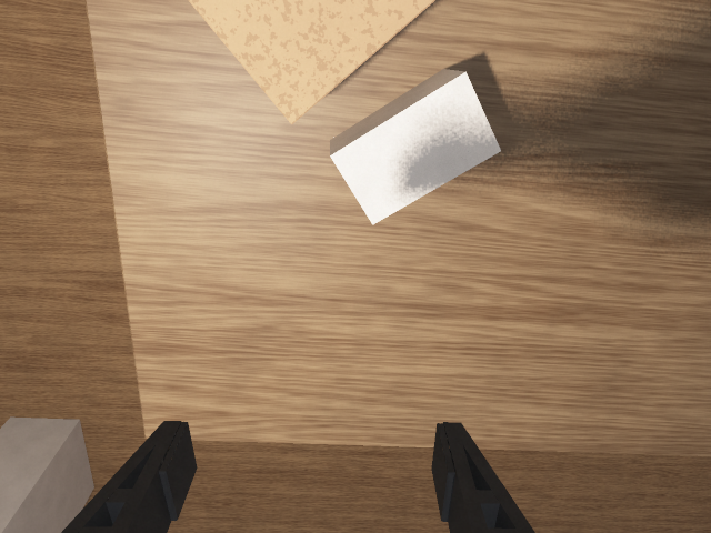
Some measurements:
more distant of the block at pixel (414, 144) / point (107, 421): point (107, 421)
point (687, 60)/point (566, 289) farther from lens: point (566, 289)
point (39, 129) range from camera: 0.95 m
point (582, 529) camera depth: 1.61 m
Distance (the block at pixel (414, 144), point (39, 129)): 0.98 m
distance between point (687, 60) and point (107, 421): 1.49 m
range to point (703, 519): 1.62 m
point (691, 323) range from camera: 0.46 m
